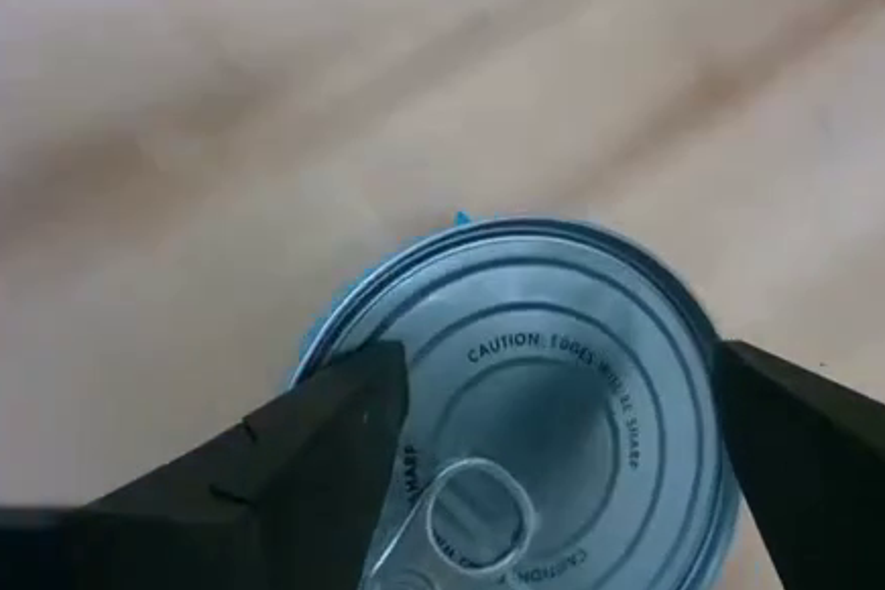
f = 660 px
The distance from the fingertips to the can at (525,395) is 9 mm.
